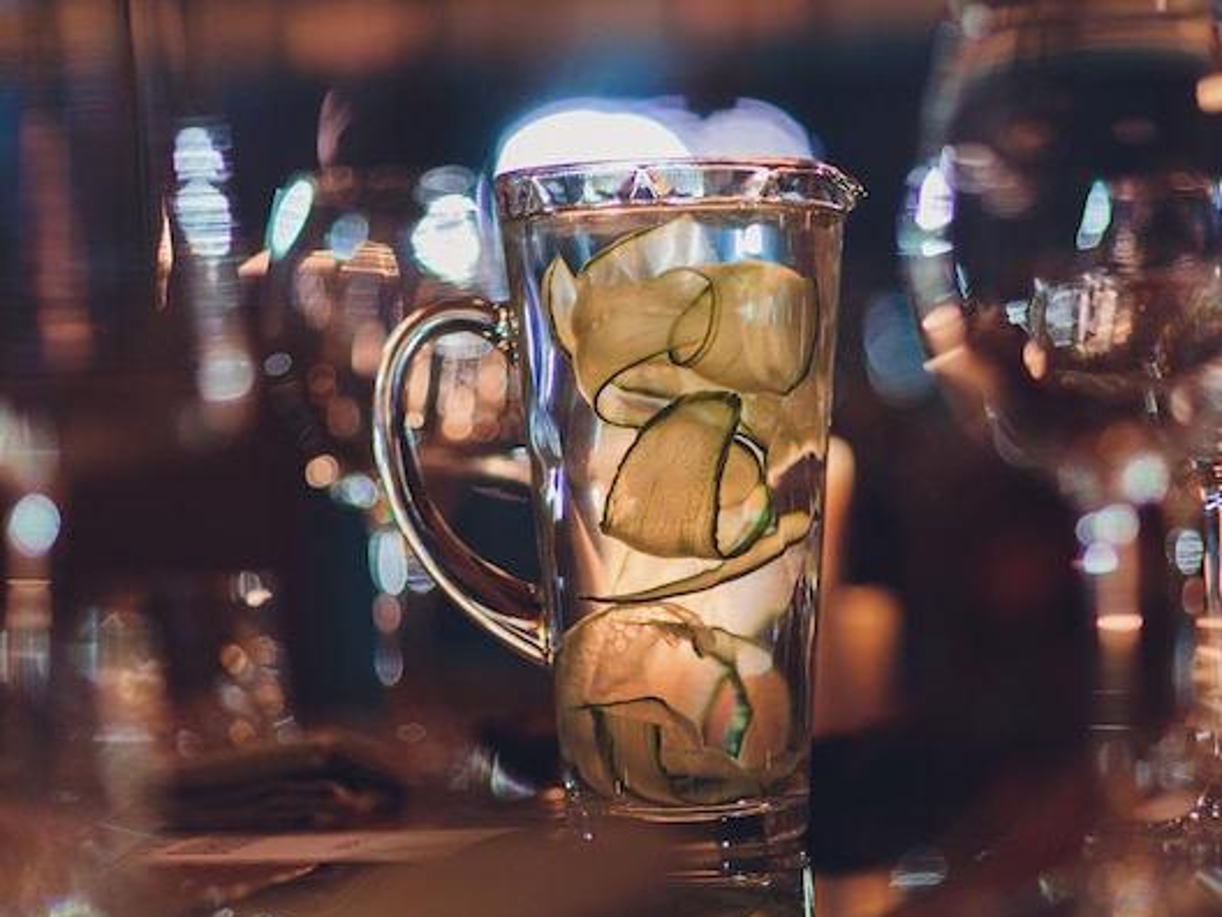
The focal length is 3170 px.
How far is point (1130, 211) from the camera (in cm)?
83.7
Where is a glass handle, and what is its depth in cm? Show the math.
Location: (410, 489)
Edge pixels: (406, 318), (531, 661)
Apparent span = √((531 - 406)² + (661 - 318)²) = 365 px
Actual span ≈ 8.0 cm
Depth = focal length · actual span / apparent span = 3170 · 8.0 / 365 = 69.5 cm
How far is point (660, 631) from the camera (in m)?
0.664
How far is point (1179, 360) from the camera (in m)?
0.809
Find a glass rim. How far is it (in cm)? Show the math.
Location: (674, 184)
Edge pixels: (494, 188), (859, 184)
Apparent span = √((859 - 494)² + (188 - 184)²) = 365 px
Actual span ≈ 7.7 cm
Depth = focal length · actual span / apparent span = 3170 · 7.7 / 365 = 66.9 cm
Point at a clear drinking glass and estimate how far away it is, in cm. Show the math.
Location: (660, 480)
Edge pixels: (646, 167), (674, 827)
Apparent span = √((674 - 646)² + (827 - 167)²) = 661 px
Actual span ≈ 13.9 cm
Depth = focal length · actual span / apparent span = 3170 · 13.9 / 661 = 66.7 cm
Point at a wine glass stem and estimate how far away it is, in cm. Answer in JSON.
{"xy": [1220, 621], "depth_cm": 82.6}
